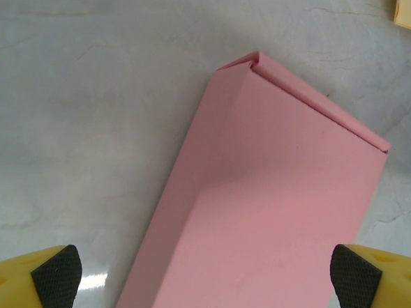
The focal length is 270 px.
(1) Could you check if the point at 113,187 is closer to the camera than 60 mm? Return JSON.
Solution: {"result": false}
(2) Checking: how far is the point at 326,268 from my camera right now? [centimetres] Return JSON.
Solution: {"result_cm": 15}
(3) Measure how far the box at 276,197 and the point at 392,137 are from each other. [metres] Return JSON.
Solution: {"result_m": 0.15}
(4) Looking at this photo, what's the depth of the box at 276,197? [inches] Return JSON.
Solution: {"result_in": 5}
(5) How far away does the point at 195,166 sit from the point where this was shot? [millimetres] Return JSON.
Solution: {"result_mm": 124}
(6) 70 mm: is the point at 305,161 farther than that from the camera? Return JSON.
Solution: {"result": true}
